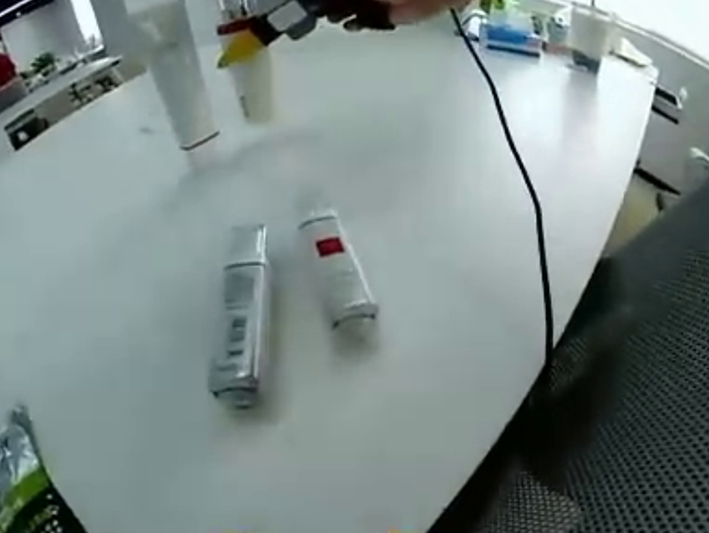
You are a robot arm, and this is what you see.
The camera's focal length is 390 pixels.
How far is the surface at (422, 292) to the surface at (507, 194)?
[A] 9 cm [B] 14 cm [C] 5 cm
[B] 14 cm
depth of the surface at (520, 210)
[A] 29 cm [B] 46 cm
[A] 29 cm
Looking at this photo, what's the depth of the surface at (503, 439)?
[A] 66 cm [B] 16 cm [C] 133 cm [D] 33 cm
[B] 16 cm
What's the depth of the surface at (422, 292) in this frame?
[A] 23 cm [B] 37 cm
[A] 23 cm
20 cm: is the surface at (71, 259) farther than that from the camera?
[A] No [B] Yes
[B] Yes
